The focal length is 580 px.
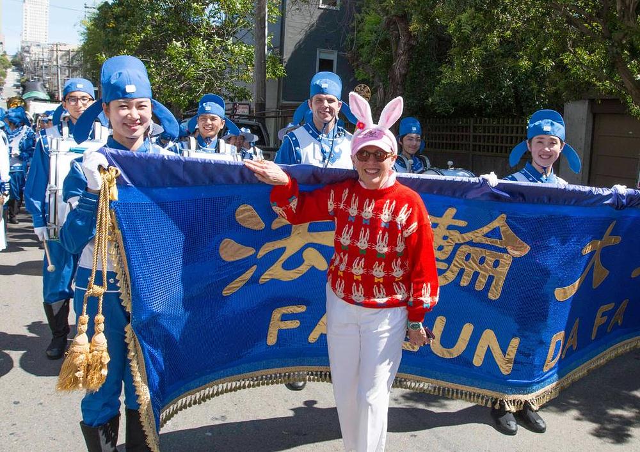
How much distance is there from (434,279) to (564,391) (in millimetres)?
2359

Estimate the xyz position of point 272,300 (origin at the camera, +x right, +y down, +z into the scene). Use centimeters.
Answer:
(-26, 42, 324)

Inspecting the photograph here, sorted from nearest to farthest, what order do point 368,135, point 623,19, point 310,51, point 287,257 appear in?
point 368,135 < point 287,257 < point 623,19 < point 310,51

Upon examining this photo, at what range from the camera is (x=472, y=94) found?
12516 millimetres

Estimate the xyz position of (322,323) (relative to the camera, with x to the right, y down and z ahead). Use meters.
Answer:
(0.02, 0.57, 3.41)

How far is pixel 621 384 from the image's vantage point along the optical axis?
4.45 meters

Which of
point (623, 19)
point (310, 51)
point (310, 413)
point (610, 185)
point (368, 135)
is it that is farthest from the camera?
point (310, 51)

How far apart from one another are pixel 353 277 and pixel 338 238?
20cm

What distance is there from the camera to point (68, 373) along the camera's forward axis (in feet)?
7.73

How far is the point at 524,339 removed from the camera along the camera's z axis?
338 centimetres

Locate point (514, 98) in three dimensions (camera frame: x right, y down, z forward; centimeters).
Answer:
(425, -279, 1273)

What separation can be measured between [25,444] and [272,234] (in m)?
1.85

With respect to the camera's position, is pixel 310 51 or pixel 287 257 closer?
pixel 287 257

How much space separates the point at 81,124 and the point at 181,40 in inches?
553

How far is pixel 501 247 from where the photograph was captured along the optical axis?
10.8ft

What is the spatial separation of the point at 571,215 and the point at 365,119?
143 centimetres

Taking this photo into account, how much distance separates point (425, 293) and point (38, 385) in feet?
9.70

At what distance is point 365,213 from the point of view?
2.67 m

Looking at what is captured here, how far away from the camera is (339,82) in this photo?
14.1ft

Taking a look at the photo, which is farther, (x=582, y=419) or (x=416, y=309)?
(x=582, y=419)

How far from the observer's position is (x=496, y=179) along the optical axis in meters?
3.22

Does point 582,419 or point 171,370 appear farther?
point 582,419

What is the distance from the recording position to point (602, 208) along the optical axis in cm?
347
